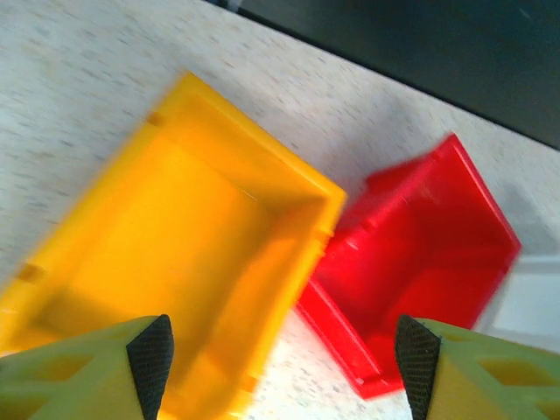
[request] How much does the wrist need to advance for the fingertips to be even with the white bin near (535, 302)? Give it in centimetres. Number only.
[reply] 21.4
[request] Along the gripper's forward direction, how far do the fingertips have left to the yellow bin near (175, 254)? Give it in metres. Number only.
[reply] 0.130
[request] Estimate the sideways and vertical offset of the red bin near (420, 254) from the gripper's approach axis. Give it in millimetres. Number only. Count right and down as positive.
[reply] [+135, +121]
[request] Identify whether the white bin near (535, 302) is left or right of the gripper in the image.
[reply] right
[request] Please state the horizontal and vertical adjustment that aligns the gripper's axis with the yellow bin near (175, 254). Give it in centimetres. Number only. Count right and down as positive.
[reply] [-7.7, +6.4]
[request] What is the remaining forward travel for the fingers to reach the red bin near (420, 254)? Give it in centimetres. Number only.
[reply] 21.8
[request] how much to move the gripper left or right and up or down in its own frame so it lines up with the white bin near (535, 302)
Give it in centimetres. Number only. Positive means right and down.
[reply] [+26.9, +18.0]
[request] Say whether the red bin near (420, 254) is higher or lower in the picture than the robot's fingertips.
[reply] higher
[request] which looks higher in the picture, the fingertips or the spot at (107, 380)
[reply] the fingertips
